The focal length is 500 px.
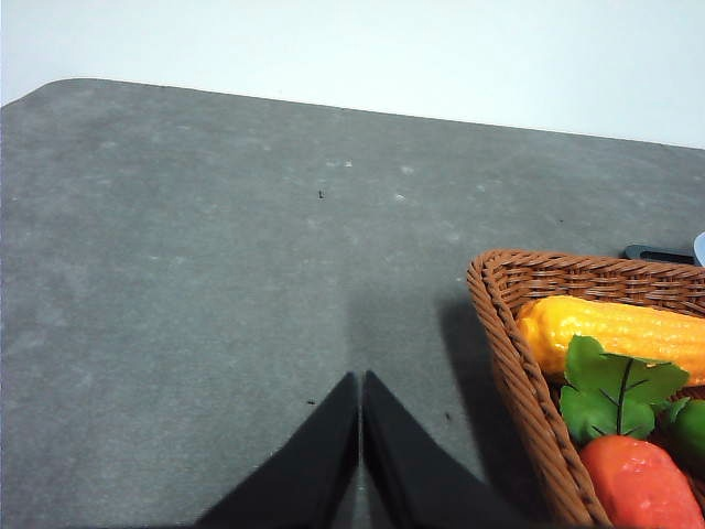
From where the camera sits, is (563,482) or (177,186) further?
(177,186)

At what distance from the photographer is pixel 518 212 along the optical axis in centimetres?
50.6

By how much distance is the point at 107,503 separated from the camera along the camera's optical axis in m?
0.210

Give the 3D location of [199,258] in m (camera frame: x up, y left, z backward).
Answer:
(0.004, 0.121, -0.365)

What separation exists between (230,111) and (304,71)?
4.86 inches

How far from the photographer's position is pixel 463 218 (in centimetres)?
47.7

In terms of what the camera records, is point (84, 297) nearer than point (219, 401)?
No

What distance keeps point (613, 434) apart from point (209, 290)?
0.249 meters

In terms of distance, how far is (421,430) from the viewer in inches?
3.78

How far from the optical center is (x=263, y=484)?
3.03 inches

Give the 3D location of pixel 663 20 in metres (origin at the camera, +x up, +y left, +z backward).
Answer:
(0.331, -0.403, -0.680)

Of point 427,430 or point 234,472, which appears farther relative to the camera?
point 427,430

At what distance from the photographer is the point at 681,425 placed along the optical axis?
24.0 cm

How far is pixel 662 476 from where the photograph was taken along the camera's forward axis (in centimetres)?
19.7

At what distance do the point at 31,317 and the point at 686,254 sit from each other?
524 mm

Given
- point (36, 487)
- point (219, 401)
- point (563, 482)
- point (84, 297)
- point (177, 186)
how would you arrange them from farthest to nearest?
point (177, 186) > point (84, 297) > point (219, 401) > point (36, 487) > point (563, 482)

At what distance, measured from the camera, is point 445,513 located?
7.0cm

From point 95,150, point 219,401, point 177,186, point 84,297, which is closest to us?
point 219,401

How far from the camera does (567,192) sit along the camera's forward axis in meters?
0.567

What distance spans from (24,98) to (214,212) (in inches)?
13.54

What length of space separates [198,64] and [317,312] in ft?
1.628

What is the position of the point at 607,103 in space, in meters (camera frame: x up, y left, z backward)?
(0.237, -0.355, -0.741)

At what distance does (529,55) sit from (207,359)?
0.623m
